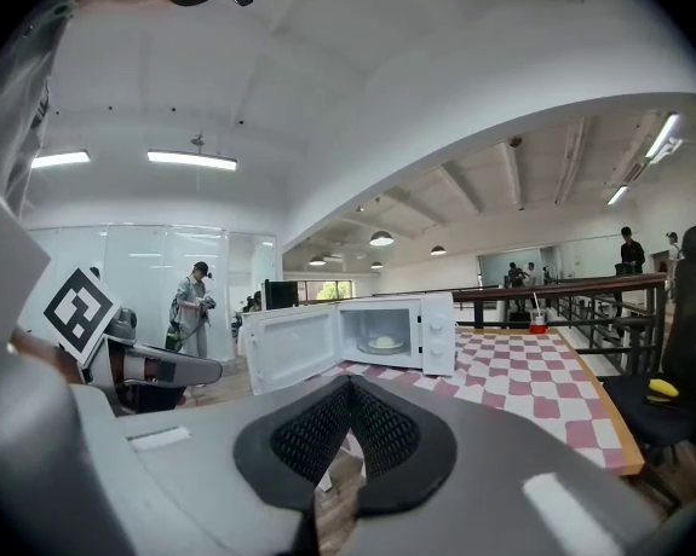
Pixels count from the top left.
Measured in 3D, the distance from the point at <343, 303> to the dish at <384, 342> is 0.8 ft.
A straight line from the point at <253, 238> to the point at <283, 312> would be 11.0 ft long.
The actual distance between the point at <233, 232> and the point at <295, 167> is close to 5.7 ft.
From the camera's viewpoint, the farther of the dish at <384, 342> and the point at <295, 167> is the point at <295, 167>.
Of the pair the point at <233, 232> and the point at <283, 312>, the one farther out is the point at <233, 232>.
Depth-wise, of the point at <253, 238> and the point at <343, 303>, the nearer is the point at <343, 303>.
